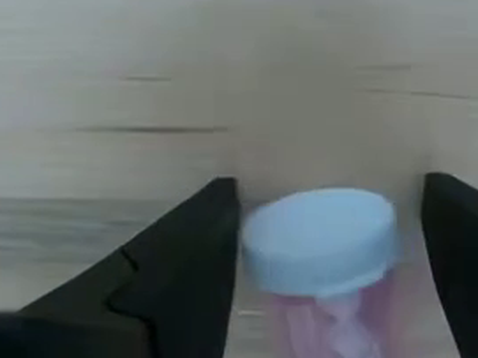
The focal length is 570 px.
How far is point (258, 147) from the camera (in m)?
0.11
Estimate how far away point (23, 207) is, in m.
0.11
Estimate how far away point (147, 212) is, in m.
0.11
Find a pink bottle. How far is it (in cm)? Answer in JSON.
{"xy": [323, 235], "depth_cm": 10.5}
